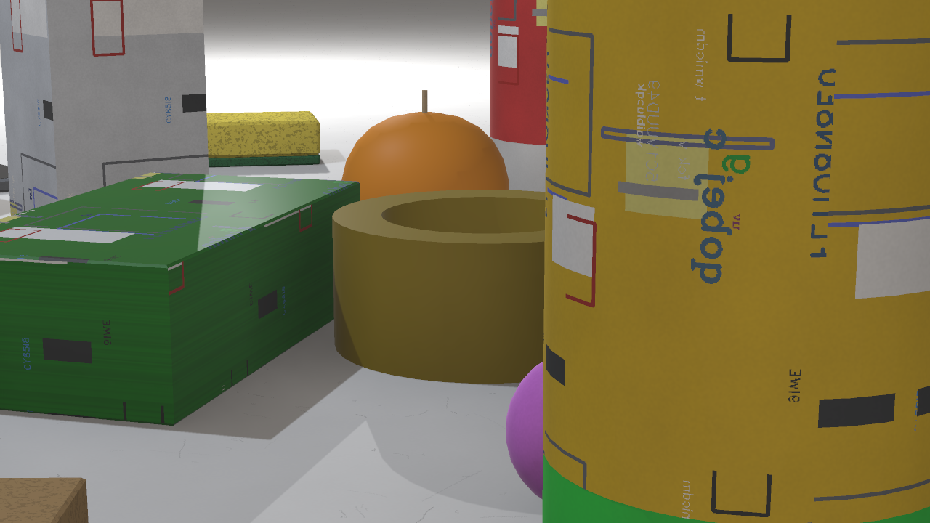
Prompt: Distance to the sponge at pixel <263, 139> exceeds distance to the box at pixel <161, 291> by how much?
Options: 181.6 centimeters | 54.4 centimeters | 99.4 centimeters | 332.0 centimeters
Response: 54.4 centimeters

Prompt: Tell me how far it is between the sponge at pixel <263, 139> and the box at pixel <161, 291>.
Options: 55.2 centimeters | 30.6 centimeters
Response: 55.2 centimeters

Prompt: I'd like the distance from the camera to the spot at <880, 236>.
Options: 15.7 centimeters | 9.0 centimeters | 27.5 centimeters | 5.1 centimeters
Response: 27.5 centimeters

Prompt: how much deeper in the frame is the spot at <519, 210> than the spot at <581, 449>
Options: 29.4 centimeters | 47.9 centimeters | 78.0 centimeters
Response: 29.4 centimeters

